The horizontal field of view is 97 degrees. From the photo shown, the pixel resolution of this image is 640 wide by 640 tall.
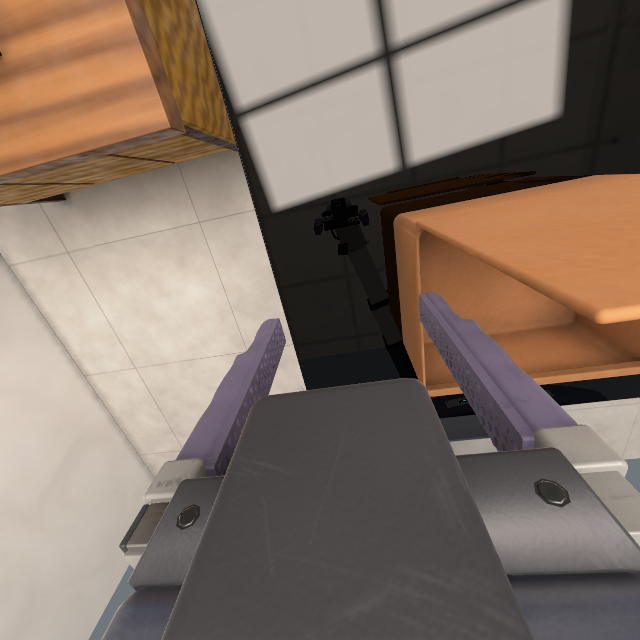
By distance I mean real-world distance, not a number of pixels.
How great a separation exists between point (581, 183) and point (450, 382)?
0.23 metres

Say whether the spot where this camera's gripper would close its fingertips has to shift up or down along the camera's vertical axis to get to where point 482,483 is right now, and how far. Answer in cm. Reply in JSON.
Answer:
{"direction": "down", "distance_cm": 3.0}

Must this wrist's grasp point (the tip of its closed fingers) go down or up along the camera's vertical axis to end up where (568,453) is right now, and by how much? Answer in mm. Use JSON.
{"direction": "down", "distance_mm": 30}

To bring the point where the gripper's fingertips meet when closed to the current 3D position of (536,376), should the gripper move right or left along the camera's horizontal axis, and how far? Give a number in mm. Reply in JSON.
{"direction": "right", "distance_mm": 205}

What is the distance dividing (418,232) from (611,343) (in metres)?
0.28

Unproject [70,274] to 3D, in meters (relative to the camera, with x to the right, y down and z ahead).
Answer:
(-1.083, -0.197, 1.225)

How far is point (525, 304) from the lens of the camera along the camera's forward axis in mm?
364

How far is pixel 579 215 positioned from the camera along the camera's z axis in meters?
0.15

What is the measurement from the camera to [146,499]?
73 millimetres

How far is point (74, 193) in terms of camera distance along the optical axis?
1.08 metres

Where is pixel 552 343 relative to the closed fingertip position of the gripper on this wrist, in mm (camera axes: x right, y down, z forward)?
(264, 29, 173)

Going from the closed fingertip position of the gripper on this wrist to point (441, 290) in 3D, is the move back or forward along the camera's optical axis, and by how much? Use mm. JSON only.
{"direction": "forward", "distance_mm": 194}

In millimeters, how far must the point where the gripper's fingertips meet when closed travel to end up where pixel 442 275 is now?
237

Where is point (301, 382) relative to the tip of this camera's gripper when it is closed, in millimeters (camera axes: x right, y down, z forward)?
(-109, 313, 1242)

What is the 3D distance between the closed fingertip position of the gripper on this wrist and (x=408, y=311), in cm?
17.2

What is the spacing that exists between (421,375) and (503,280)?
0.17 metres

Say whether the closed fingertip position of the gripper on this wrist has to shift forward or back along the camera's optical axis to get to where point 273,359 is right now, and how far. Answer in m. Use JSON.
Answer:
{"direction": "back", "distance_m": 0.021}

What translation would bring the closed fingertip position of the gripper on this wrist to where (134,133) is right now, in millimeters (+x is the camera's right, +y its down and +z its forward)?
(-300, -284, 263)

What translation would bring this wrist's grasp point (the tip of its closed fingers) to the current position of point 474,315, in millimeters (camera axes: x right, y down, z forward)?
(188, -5, 207)

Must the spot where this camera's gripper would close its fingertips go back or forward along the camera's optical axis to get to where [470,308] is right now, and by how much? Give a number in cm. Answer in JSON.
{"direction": "forward", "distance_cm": 20.3}
